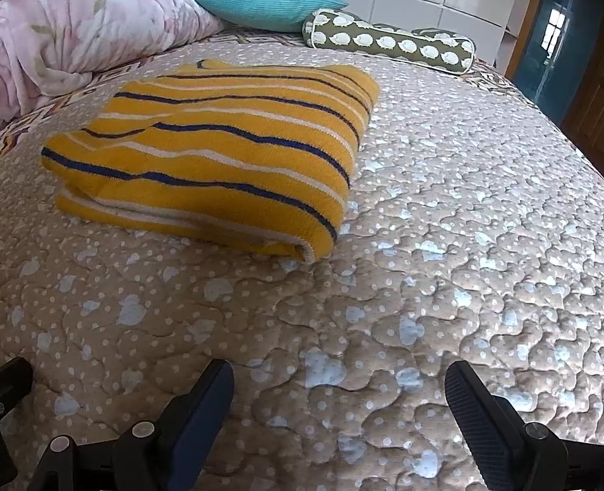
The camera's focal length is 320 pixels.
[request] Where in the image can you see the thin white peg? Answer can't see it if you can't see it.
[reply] can't see it
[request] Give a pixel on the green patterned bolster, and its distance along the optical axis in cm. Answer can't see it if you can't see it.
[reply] column 392, row 43, 62 cm
